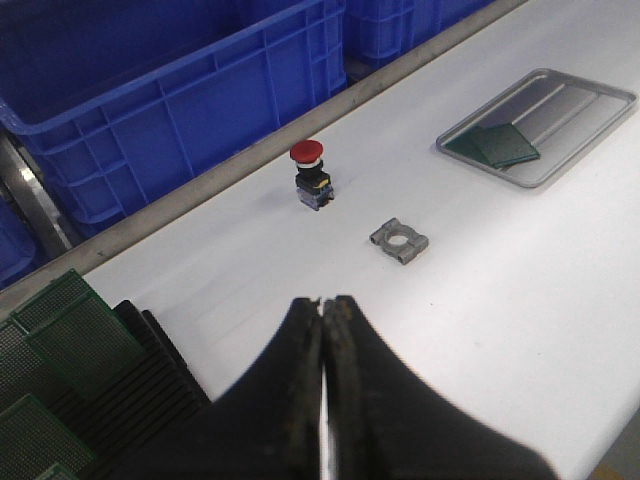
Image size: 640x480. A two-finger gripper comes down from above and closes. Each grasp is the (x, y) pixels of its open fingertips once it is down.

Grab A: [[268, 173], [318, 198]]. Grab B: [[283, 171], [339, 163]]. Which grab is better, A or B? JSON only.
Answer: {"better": "B", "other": "slips"}

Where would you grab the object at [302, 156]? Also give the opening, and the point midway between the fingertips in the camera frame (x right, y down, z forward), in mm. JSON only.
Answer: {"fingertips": [[287, 176], [335, 165]], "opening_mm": 57, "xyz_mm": [-11, -54, 567]}

